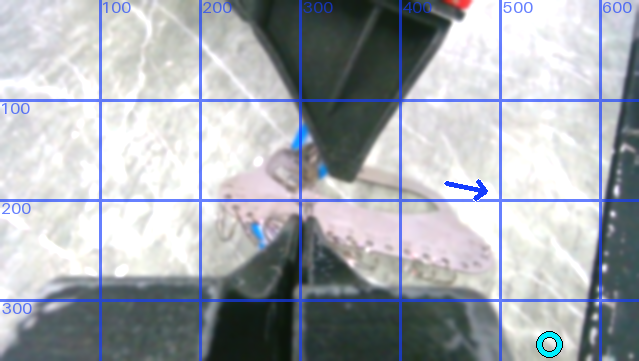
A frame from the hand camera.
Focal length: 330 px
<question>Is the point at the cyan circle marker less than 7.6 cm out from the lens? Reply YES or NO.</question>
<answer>NO</answer>
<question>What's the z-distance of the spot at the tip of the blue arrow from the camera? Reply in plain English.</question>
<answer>The spot at the tip of the blue arrow sits about 22 cm away.</answer>
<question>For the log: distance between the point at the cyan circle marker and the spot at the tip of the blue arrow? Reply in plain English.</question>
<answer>Roughly 10 cm in a straight line.</answer>
